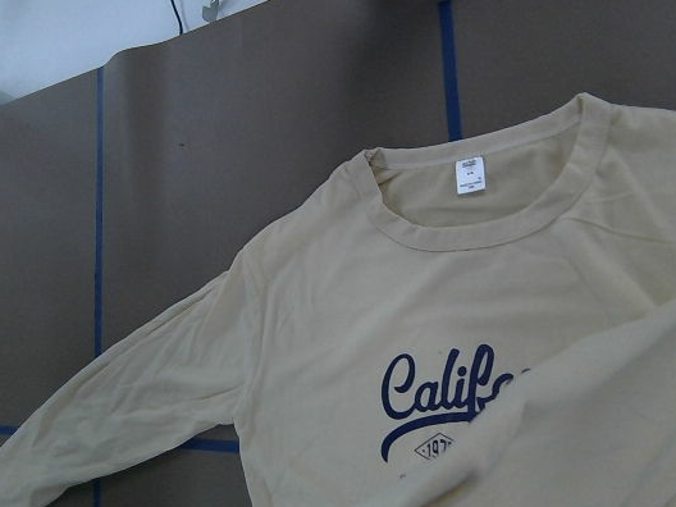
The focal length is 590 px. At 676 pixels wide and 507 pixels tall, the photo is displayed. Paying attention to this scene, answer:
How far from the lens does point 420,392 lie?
1.415 feet

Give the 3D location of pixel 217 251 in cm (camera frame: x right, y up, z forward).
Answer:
(-11.3, 0.2, 54.8)

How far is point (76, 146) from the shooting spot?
0.67 m

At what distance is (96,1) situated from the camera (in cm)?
83.6

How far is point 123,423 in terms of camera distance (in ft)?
1.90

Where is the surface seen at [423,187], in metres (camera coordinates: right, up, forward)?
(0.065, 0.050, 0.452)

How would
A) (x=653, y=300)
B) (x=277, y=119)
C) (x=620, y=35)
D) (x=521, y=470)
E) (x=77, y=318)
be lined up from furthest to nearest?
1. (x=77, y=318)
2. (x=277, y=119)
3. (x=620, y=35)
4. (x=653, y=300)
5. (x=521, y=470)

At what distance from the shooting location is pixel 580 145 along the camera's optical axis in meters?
0.39

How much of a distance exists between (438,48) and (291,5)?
6.13 inches

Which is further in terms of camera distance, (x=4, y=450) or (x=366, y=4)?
(x=4, y=450)

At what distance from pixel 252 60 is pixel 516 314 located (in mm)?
332

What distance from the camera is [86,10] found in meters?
0.85

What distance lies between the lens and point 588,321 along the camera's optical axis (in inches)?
14.90

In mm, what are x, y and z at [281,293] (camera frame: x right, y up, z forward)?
(-49, -35, 505)

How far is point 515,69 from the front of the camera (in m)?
0.43

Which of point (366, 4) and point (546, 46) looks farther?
point (366, 4)

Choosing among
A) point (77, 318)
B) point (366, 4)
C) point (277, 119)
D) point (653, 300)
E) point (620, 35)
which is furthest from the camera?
point (77, 318)

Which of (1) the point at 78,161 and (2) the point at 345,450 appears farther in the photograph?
(1) the point at 78,161

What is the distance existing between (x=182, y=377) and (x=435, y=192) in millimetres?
291

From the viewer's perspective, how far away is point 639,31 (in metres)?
0.39

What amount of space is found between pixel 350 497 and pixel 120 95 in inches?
18.49

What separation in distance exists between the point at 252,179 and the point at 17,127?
38.3 cm

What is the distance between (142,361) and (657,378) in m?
0.45
